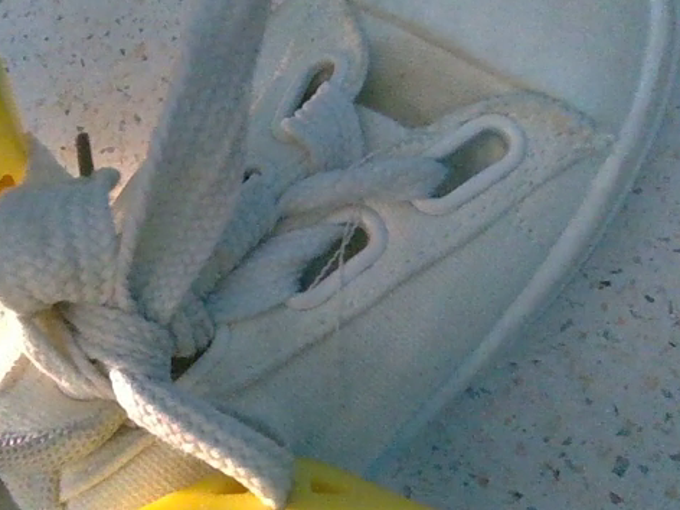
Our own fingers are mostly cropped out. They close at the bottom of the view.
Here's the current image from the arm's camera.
The sideways correction needed to align the end effector with the shoe at [327, 241] is 0.008 metres to the right.
Depth-wise, along the approach, the shoe at [327, 241] lies in front of the fingers by 0.028 metres.
The TCP, moving up or down in the tool frame to center on the shoe at [327, 241], needs to go 0.033 metres up.
